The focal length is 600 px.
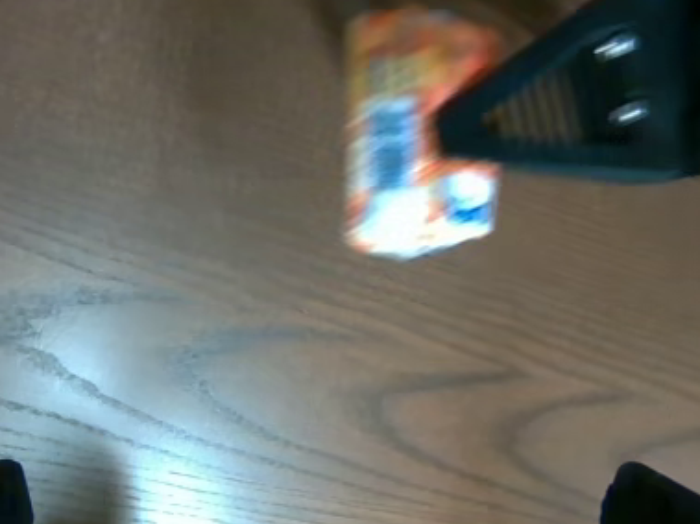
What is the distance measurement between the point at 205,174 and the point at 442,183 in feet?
0.535

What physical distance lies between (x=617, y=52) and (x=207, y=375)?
249 mm

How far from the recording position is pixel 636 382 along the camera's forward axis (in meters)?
0.409

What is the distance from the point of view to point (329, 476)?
0.357m

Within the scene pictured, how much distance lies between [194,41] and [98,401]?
0.197 m

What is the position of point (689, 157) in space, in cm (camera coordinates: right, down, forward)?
(10.2, -3.1, 18.8)

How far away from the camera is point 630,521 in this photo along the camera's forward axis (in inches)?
3.52

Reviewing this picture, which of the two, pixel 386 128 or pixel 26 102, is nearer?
pixel 386 128

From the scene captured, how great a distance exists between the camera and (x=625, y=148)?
189 millimetres

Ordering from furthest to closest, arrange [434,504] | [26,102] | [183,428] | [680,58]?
[434,504] > [183,428] > [26,102] > [680,58]

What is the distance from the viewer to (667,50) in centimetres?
18.4

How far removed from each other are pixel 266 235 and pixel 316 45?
0.344ft

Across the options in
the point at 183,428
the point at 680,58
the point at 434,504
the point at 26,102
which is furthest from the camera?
the point at 434,504

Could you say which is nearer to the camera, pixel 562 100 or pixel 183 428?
pixel 562 100

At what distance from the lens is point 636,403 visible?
0.412 meters

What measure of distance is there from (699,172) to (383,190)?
97 mm

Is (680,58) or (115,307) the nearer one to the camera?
(680,58)

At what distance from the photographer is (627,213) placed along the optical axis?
0.390 meters

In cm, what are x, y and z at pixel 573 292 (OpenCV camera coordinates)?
(14.0, 2.0, 38.7)

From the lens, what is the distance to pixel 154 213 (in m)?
0.311

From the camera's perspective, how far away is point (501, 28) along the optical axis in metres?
0.350

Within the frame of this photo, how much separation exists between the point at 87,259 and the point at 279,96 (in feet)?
0.434

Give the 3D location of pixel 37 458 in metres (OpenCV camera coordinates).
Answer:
(-0.169, 0.106, 0.310)
